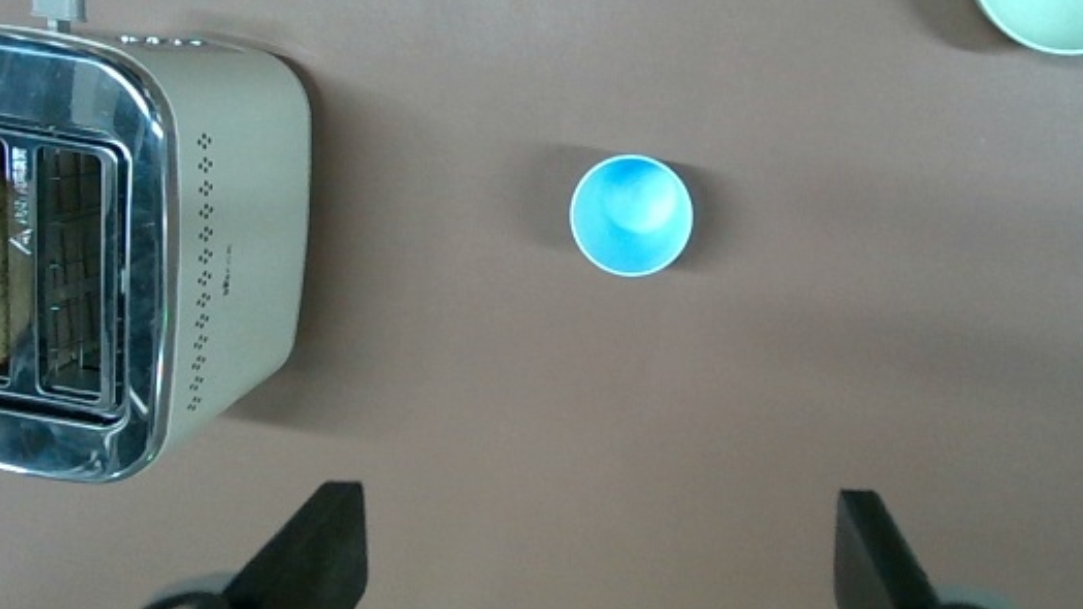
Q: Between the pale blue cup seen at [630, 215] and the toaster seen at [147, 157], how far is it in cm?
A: about 29.9cm
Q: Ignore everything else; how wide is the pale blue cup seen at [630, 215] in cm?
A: about 8.3cm
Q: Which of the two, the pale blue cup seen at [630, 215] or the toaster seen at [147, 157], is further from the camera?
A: the pale blue cup
